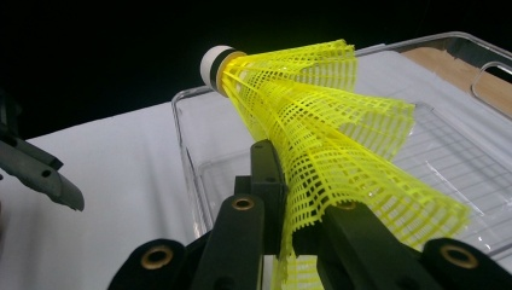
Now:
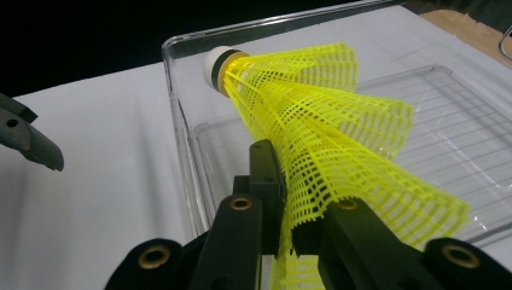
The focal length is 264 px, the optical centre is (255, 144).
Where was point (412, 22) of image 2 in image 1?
[397, 61]
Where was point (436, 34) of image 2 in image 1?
[418, 72]
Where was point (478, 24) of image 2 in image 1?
[456, 61]
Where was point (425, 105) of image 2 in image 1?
[410, 140]
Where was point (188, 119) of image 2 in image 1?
[193, 158]
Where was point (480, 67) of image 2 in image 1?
[458, 103]
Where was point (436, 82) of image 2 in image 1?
[420, 118]
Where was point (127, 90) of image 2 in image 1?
[136, 129]
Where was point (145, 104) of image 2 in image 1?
[153, 143]
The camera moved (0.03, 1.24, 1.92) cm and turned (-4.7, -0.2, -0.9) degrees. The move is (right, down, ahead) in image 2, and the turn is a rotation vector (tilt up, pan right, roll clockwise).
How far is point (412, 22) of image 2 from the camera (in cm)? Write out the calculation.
In image 1: (397, 61)
Lens distortion: small
With the camera's turn undone = (397, 61) rotated by (4.7, 0.2, 0.9) degrees = (404, 39)
Shift in y = 39 - 22 = 17 px
Pixels from centre = 39 - 144 = -105 px
Depth = (focal length * move down - pixels from centre * move ahead) / shift = (264 * 1.24 - (-105) * 1.92) / 17 = (327.36 - (-201.6)) / 17 = 528.96 / 17 = 31.1 cm
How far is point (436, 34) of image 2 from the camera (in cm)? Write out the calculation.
In image 1: (418, 72)
Lens distortion: small
With the camera's turn undone = (418, 72) rotated by (4.7, 0.2, 0.9) degrees = (425, 51)
Shift in y = 51 - 34 = 17 px
Pixels from centre = 51 - 144 = -93 px
Depth = (focal length * move down - pixels from centre * move ahead) / shift = (264 * 1.24 - (-93) * 1.92) / 17 = (327.36 - (-178.56)) / 17 = 505.92 / 17 = 29.8 cm
